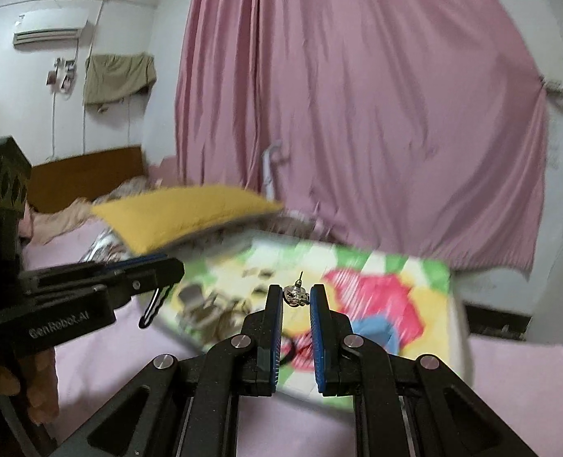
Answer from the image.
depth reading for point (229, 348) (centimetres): 7.3
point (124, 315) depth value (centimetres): 26.0
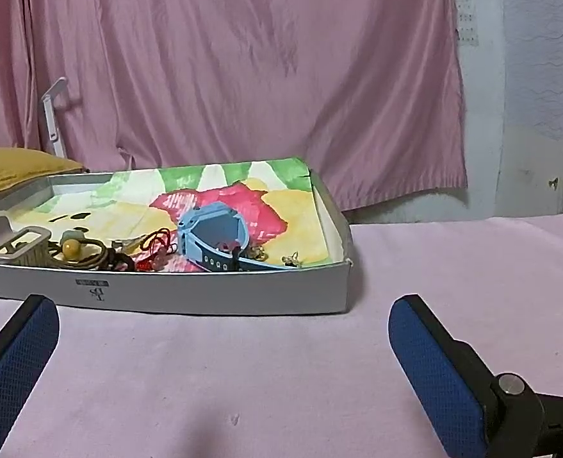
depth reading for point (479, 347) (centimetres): 21.1
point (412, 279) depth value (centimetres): 28.9
